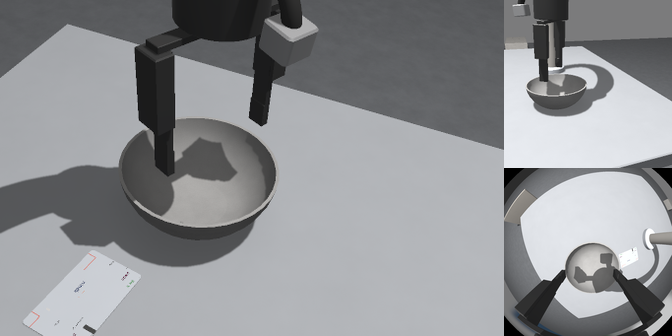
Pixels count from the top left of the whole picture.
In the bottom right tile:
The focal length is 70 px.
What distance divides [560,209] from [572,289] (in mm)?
307

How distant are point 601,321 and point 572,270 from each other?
79.17 inches

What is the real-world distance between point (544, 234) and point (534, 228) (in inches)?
2.68

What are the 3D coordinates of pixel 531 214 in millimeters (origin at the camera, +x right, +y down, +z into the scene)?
(-269, -179, 191)

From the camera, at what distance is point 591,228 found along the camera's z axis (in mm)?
199

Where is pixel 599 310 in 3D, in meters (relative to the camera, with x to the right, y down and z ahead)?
(0.062, 0.305, 0.240)

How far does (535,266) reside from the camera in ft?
0.714

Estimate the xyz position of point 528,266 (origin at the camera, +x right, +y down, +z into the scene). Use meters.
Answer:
(-1.117, 0.281, 0.863)

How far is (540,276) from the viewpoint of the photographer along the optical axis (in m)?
0.223

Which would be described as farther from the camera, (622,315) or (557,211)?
(622,315)

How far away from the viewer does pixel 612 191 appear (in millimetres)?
177

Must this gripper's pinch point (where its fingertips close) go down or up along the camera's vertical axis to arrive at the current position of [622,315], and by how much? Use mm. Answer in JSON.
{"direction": "down", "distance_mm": 1629}

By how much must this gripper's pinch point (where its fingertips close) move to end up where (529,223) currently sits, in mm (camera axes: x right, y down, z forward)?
(-276, -178, 68)

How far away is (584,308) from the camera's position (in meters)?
0.239

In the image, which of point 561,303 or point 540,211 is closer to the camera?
point 540,211

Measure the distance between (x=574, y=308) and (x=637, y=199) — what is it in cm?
61.8

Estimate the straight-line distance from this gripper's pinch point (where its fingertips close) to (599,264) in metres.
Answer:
0.085

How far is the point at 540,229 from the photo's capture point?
0.200 metres

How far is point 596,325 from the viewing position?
41.76 inches

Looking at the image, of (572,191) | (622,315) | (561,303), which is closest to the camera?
(572,191)

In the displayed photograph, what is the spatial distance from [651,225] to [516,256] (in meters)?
2.065

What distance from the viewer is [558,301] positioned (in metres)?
0.236

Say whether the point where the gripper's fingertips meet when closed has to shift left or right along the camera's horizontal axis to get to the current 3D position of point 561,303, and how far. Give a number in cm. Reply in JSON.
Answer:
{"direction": "left", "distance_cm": 13.7}

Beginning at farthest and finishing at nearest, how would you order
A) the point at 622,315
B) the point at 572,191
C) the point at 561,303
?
the point at 622,315 > the point at 561,303 > the point at 572,191

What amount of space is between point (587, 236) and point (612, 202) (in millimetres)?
169

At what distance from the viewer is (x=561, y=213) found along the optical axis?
7.60 inches
